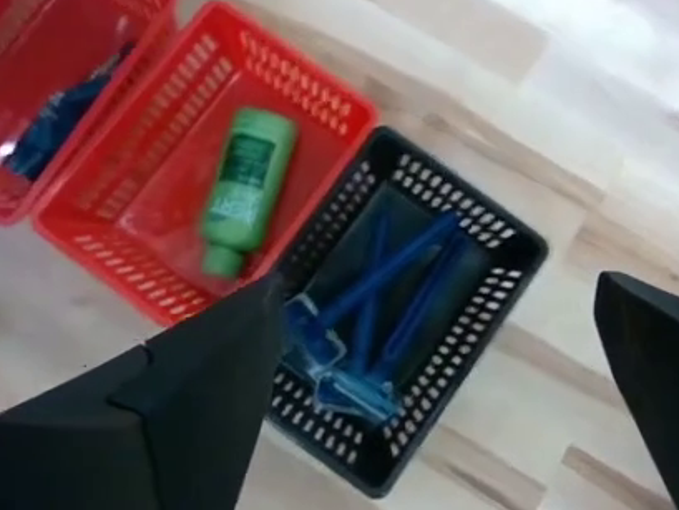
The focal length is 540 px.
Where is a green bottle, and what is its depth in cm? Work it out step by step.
Location: (259, 147)
Edge pixels: (220, 275), (270, 113)
Size in pixels = √((270 - 220)² + (275 - 113)²) = 170 px
Real size ≈ 9.6 cm
Depth = focal length · real size / size in pixels = 540 · 9.6 / 170 = 30.5 cm
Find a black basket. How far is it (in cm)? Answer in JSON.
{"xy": [392, 175], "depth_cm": 32.3}
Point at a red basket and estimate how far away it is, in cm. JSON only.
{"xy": [37, 4], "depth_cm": 33.6}
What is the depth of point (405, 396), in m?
0.31
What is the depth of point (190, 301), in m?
0.30
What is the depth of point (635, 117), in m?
0.35
